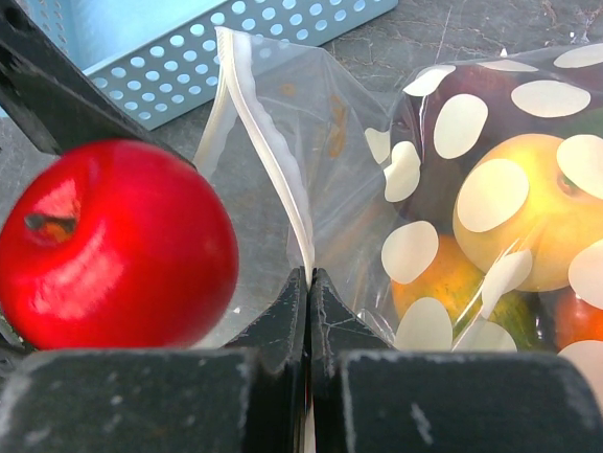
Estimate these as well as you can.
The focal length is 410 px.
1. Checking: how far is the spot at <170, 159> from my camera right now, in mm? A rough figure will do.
137 millimeters
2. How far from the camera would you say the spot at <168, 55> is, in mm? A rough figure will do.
263 millimeters
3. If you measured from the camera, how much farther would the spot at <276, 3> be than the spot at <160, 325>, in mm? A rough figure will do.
134 millimeters
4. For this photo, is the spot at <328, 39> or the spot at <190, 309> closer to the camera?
the spot at <190, 309>
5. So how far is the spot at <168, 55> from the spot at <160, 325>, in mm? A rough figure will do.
203 millimeters
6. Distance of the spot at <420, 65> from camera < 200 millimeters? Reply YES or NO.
NO
